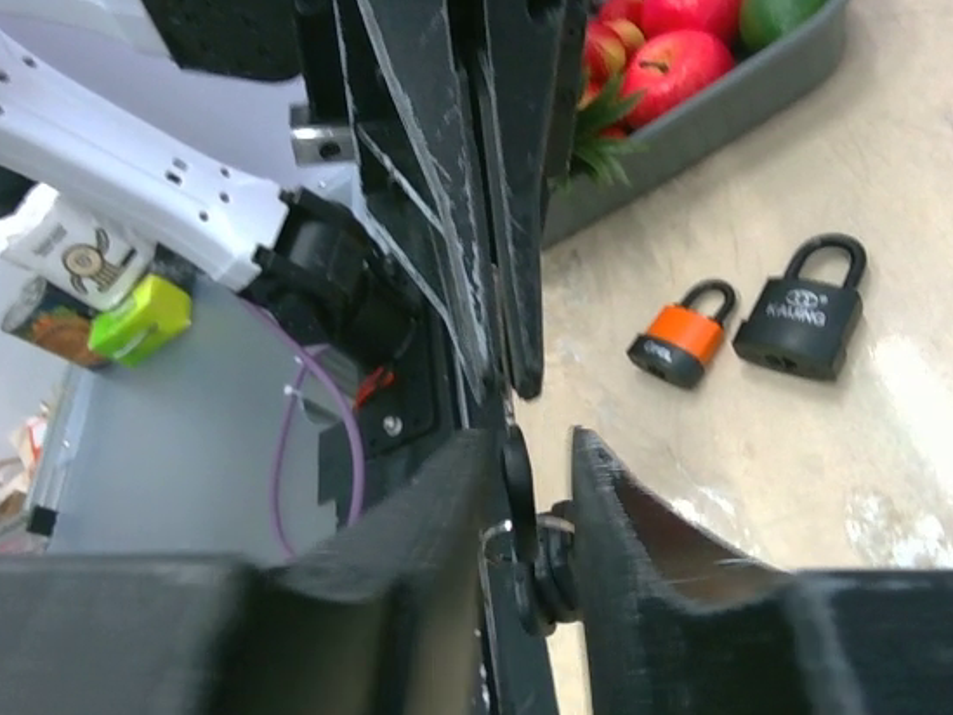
the black padlock @ (x=799, y=328) → the orange padlock @ (x=683, y=339) length: 0.07m
proximity winner the fruit tray @ (x=790, y=68) vs the black padlock @ (x=799, y=328): the black padlock
width of the orange padlock @ (x=683, y=339): 0.04m
required jaw opening for the black padlock @ (x=799, y=328): 0.05m
